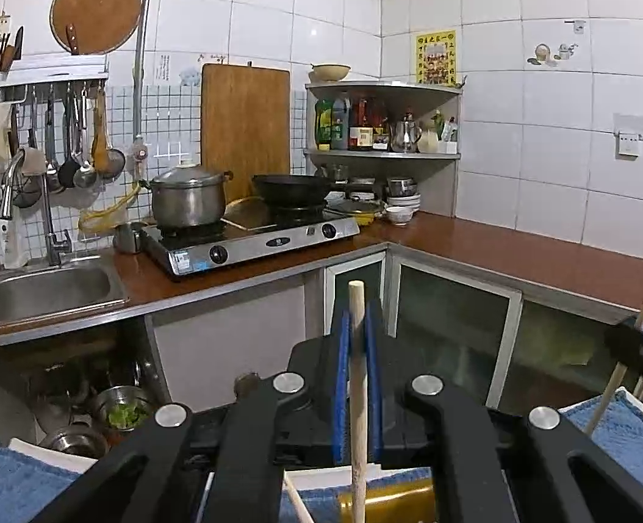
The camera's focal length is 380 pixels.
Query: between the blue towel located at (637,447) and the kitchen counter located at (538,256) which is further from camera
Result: The kitchen counter
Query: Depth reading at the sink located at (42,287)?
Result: 35.6in
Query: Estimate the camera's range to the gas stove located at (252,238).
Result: 44.2in
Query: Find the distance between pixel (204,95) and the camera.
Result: 53.4in
